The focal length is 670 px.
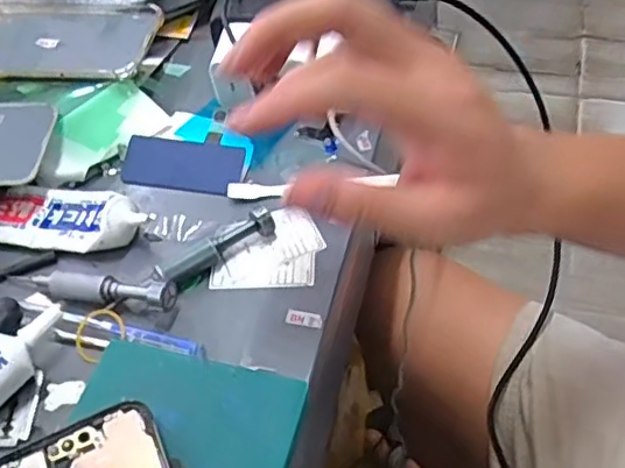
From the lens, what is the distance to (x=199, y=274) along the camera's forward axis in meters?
0.385

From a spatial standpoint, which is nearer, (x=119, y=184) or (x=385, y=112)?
(x=385, y=112)

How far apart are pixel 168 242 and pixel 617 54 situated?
1.475 metres

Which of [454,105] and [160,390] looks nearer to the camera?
[454,105]

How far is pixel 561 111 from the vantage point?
1488 mm

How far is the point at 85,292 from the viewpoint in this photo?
0.370 metres

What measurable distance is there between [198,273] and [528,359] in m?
0.289

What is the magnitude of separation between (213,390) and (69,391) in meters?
0.081

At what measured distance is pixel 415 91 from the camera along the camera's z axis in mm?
274

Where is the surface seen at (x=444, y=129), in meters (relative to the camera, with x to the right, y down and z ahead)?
(0.056, -0.044, 0.280)

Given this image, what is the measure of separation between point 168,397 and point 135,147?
0.628 ft

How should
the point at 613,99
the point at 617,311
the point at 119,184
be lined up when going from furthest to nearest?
the point at 613,99 > the point at 617,311 > the point at 119,184

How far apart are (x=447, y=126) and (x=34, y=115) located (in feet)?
0.974

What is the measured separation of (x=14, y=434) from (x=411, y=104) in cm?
24.8

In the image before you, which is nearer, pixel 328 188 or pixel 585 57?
pixel 328 188

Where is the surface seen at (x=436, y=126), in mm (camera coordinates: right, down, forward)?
(52, -45, 279)

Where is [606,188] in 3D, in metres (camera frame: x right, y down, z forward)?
(0.158, -0.025, 0.355)

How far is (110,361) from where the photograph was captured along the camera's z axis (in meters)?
0.342

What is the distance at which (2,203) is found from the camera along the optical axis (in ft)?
1.389

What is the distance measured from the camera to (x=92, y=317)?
36.5 centimetres

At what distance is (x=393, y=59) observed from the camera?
27.6 centimetres

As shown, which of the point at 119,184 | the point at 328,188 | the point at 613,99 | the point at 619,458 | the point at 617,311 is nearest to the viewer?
the point at 328,188

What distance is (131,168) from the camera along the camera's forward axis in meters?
0.442
